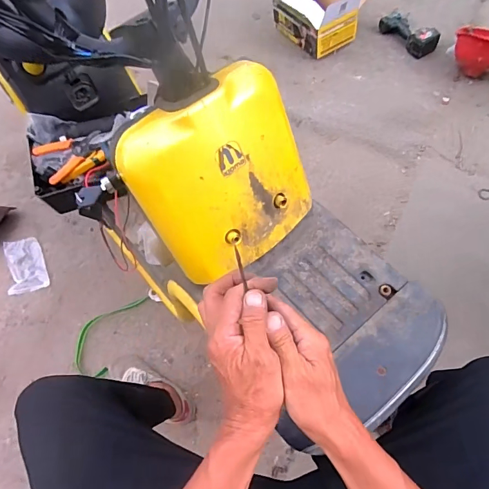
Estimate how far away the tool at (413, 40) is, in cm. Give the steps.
Opposite edges: (378, 21), (436, 48)
Actual size across the view ≈ 24.0 cm
Size in pixels = √((436 − 378)² + (48 − 21)²) = 64 px
Focal length ≈ 390 px
Depth = focal length × actual size / size in pixels = 390 × 24.0 / 64 = 146.2 cm
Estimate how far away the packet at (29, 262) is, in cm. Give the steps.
Opposite edges: (21, 239), (31, 292)
Actual size across the view ≈ 17.5 cm
Size in pixels = √((31 − 21)² + (292 − 239)²) = 54 px
Depth = focal length × actual size / size in pixels = 390 × 17.5 / 54 = 126.4 cm
